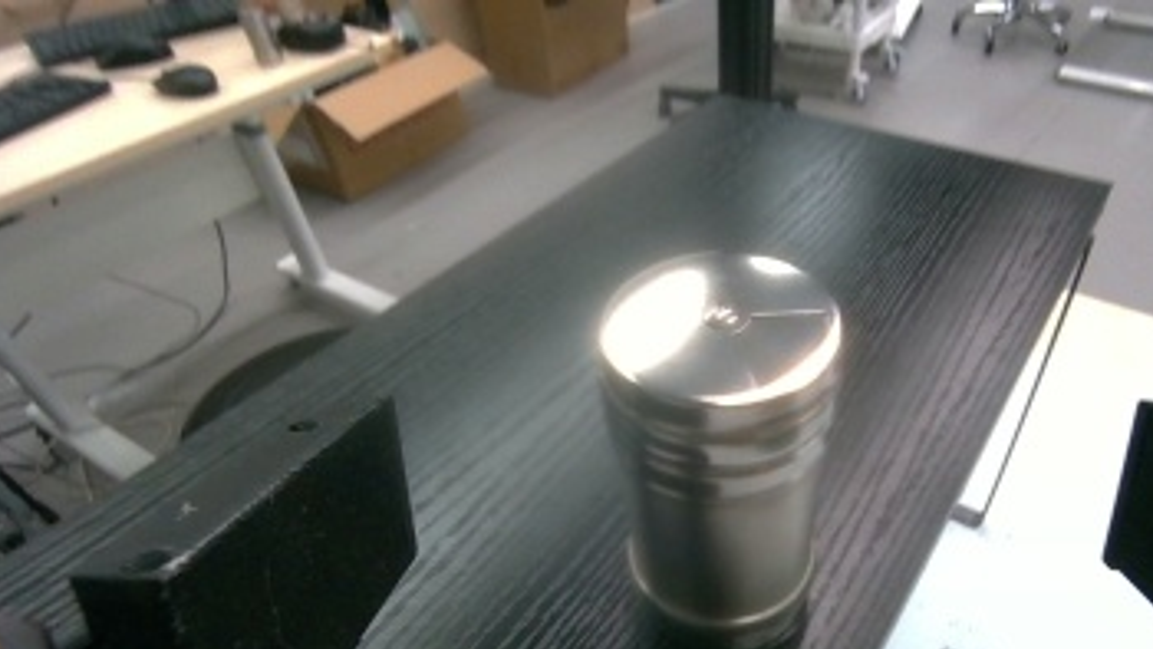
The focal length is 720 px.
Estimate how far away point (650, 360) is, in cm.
11.2
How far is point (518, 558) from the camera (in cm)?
18.0
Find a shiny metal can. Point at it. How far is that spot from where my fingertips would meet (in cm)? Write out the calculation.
Where the fingertips would meet: at (747, 444), depth: about 11.4 cm
Shiny metal can: at (723, 321), depth: about 11.8 cm
Ahead = object depth - fingertip depth = 11.8 - 11.4 = 0.4 cm
Right of the fingertips: about -0.4 cm
Down from the fingertips: about -2.0 cm
Total distance = sqrt(ahead^2 + right^2 + down^2) = sqrt(0.4^2 + (-0.4)^2 + (-2.0)^2) = 2.1 cm
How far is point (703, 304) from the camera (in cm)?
12.1
